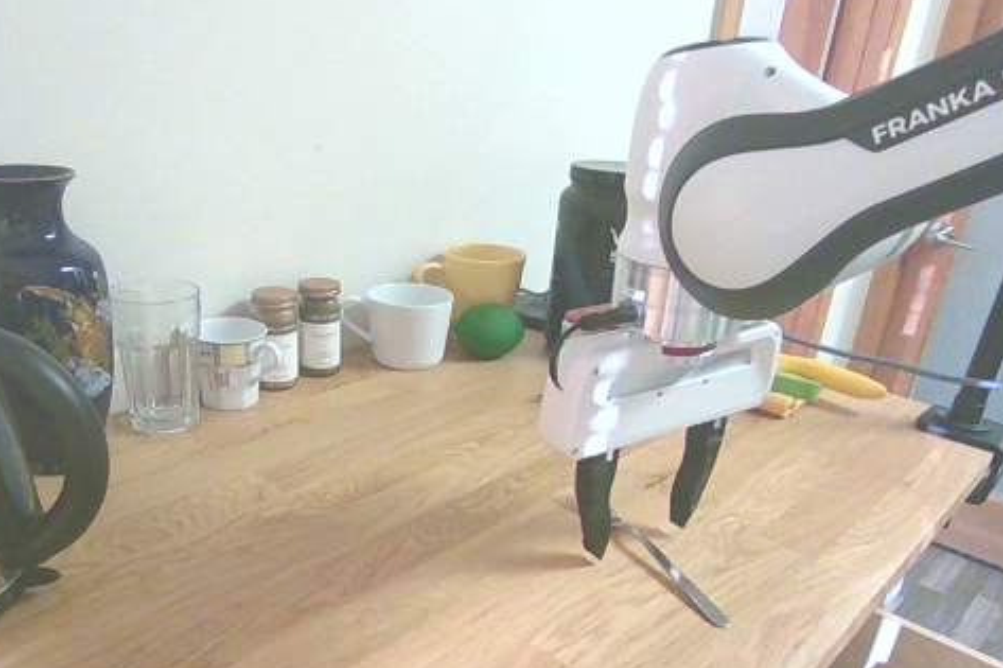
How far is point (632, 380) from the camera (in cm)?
55.5
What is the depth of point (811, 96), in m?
0.458
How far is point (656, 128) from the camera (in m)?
0.498
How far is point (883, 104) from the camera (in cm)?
34.8
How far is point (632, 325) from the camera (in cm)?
54.7
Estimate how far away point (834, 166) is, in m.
0.364
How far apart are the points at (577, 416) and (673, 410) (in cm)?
8.9
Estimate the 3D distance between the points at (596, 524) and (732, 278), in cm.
25.3
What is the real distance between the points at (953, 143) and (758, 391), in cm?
30.3
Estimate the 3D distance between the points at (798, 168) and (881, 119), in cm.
3.6
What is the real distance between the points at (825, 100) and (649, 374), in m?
0.190
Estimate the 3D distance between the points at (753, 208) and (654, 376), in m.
0.192
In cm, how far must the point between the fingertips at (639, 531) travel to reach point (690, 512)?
4.4
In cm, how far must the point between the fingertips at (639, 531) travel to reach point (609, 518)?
5.5
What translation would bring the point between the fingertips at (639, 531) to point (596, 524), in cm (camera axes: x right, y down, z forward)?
-4.2, -1.0, -3.9
